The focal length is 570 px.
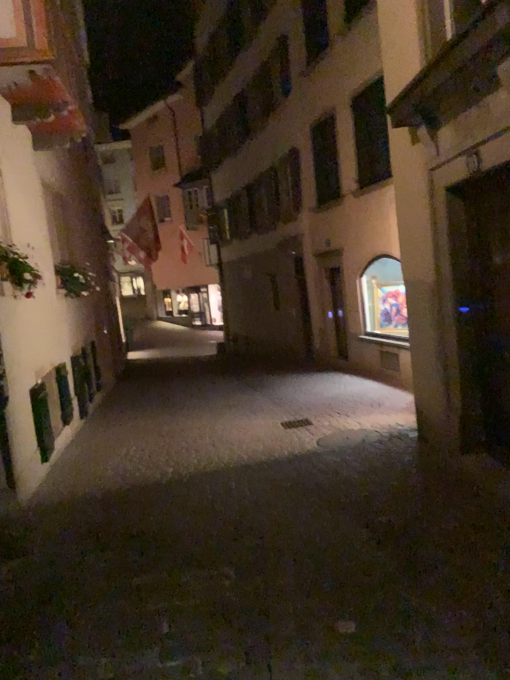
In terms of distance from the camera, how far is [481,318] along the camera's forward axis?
477 centimetres

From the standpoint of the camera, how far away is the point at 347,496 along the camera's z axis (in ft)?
14.5

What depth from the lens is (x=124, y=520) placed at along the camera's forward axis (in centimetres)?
444

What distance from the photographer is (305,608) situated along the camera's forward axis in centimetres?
284

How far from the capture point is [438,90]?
4141mm

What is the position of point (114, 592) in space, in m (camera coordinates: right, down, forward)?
(-0.80, 1.48, 3.24)

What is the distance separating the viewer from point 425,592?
287cm

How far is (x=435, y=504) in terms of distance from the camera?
13.2ft

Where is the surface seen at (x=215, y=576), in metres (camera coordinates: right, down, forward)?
(-0.22, 1.42, 3.30)

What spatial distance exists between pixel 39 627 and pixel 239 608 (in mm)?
1046

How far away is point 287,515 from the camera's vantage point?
13.7ft

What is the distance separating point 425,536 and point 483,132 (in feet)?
8.79

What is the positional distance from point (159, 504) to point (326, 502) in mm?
1418

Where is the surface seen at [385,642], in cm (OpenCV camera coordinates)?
(58, 136, 248)

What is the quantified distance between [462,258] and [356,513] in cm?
222

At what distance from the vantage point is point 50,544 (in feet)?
13.3
